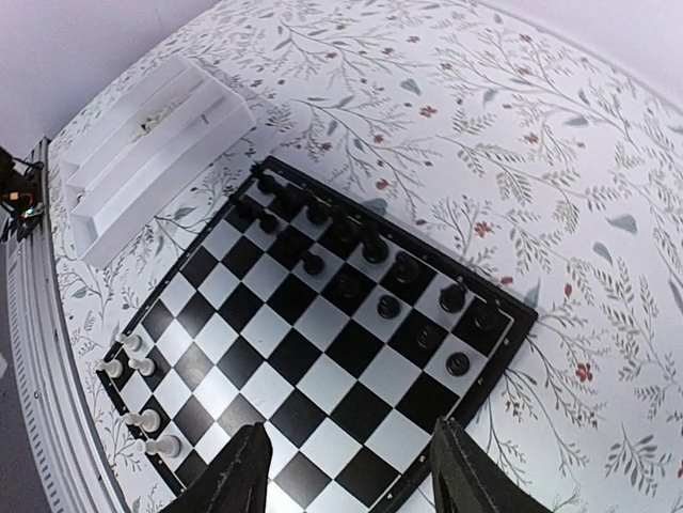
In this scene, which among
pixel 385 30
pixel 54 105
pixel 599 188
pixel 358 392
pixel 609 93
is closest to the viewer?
pixel 358 392

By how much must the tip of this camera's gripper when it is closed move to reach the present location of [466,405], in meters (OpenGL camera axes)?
(0.078, -0.045, -0.119)

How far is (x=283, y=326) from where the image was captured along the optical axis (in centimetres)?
26.6

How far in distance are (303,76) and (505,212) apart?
296 millimetres

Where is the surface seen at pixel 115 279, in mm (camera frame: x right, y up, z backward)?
(-256, -29, -356)

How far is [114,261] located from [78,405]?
0.171 metres

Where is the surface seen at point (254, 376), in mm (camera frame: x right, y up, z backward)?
(-66, -91, -254)

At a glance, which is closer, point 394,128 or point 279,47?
point 394,128

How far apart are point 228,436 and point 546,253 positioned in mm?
280

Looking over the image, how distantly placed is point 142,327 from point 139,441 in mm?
116

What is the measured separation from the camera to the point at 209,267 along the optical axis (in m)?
0.306

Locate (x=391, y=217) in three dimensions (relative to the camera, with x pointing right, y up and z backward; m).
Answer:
(0.040, 0.031, -0.302)

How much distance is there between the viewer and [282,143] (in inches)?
14.62

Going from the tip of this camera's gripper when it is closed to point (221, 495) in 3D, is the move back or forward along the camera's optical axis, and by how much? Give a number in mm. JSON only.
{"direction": "back", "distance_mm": 32}

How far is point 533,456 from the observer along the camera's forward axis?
19.8 cm

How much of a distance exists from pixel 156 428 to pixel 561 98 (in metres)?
0.496

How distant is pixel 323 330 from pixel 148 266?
0.217 metres

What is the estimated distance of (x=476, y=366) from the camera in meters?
0.221

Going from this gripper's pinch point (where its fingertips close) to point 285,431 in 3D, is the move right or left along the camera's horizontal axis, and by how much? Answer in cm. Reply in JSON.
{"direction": "left", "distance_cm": 4.2}

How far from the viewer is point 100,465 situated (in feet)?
0.869

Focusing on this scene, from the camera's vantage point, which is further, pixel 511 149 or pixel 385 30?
pixel 385 30

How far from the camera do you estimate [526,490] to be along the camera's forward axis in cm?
18.9

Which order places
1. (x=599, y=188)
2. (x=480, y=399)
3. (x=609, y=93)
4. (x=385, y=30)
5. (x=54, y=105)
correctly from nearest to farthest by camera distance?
(x=480, y=399)
(x=599, y=188)
(x=609, y=93)
(x=385, y=30)
(x=54, y=105)

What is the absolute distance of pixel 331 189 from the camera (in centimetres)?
30.9

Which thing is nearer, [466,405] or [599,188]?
[466,405]

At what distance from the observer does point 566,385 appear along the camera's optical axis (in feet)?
0.696

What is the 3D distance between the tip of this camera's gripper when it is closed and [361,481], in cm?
14.9
